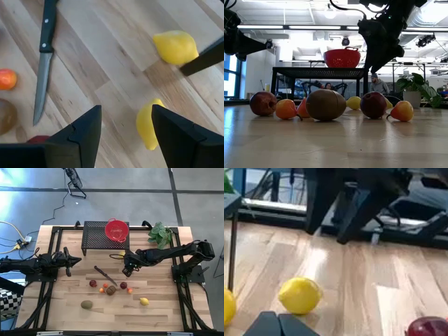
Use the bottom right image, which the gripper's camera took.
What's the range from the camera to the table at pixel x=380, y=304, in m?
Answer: Estimated at 0.520 m.
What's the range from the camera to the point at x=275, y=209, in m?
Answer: Estimated at 0.782 m.
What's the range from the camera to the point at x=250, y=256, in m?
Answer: Estimated at 0.595 m.
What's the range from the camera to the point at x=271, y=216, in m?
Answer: Estimated at 0.752 m.
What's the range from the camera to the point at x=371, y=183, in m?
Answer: Estimated at 0.376 m.
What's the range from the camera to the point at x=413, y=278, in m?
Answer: Estimated at 0.613 m.
